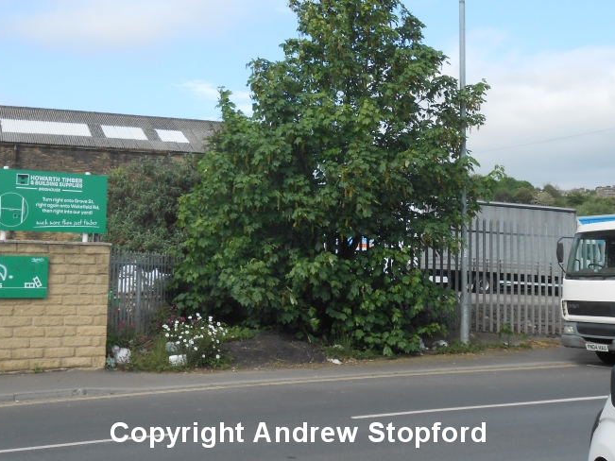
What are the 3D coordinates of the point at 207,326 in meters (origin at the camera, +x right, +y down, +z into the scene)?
(-2.01, 1.93, 13.77)

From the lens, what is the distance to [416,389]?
1072 centimetres

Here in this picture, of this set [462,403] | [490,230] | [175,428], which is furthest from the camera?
[490,230]

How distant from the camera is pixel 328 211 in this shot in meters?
13.6

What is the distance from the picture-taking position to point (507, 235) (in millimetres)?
16240

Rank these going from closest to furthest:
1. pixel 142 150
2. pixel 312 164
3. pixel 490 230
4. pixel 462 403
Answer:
pixel 462 403, pixel 312 164, pixel 490 230, pixel 142 150

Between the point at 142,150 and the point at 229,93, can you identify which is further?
the point at 142,150

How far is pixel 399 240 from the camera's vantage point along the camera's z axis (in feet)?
46.2

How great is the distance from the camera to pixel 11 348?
39.0 ft

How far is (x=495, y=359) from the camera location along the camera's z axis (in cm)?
1430

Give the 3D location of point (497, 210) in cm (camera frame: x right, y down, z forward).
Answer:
(679, -73, 2471)

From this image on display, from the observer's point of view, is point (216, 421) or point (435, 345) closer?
point (216, 421)

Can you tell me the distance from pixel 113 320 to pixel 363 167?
5760mm

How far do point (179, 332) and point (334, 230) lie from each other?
3716mm

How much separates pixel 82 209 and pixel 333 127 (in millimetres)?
5079

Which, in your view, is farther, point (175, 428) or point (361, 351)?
point (361, 351)

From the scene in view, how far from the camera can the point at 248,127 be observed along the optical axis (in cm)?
1351

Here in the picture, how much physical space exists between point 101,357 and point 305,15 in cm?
806

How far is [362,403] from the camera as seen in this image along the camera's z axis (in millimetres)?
9460

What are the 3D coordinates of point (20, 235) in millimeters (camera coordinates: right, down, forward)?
(-11905, 215, 28283)

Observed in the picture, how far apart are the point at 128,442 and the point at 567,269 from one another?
31.0 ft

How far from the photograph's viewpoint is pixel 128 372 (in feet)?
40.1

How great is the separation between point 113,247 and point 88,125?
15.2 metres
